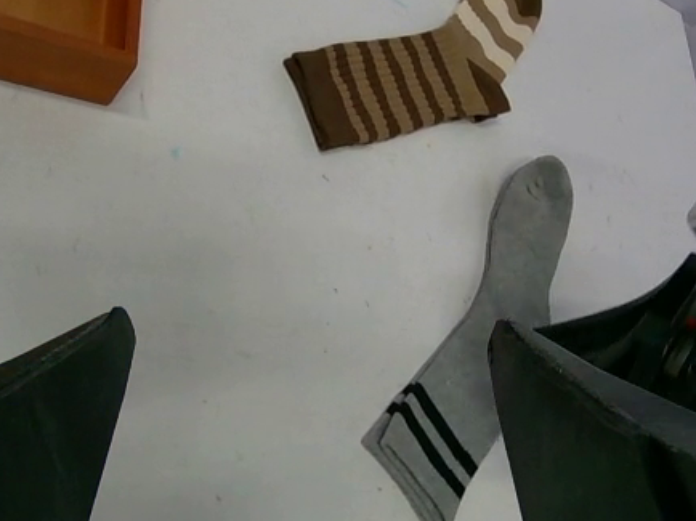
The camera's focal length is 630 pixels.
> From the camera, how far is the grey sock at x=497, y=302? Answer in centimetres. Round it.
49 centimetres.
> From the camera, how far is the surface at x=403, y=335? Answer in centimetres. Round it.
43 centimetres.
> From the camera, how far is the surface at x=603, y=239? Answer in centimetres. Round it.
60 centimetres.
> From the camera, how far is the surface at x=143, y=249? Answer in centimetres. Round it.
33 centimetres.
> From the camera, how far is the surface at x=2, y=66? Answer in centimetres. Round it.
30 centimetres.
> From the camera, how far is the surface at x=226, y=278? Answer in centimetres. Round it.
36 centimetres.
